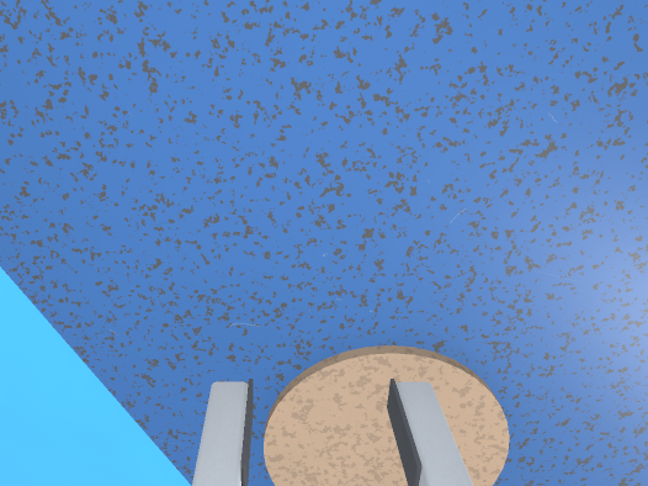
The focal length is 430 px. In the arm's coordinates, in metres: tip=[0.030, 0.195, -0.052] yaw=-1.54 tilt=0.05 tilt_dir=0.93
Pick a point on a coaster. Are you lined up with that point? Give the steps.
Coaster: pixel (354, 429)
Where the gripper would land: (318, 350)
Error right in the picture ≈ 0.014 m
Error up in the picture ≈ -0.031 m
Picture right, in the arm's axes = (cos(yaw), sin(yaw)) = (cos(-1.54), sin(-1.54)) = (0.031, -1.000)
Picture up, in the arm's axes = (-sin(yaw), cos(yaw)) = (1.000, 0.031)
Move = error right * picture right + error up * picture up = 0.014 * (0.031, -1.000) + (-0.031) * (1.000, 0.031) = (-0.031, -0.015) m
Goal = tip + move = (0.030, 0.195) + (-0.031, -0.015) = (-0.001, 0.180) m
Length of the move = sqrt((-0.031)^2 + (-0.015)^2) = 0.034 m
Lined up (within 0.02 m)? 0.034 >= 0.02, so no
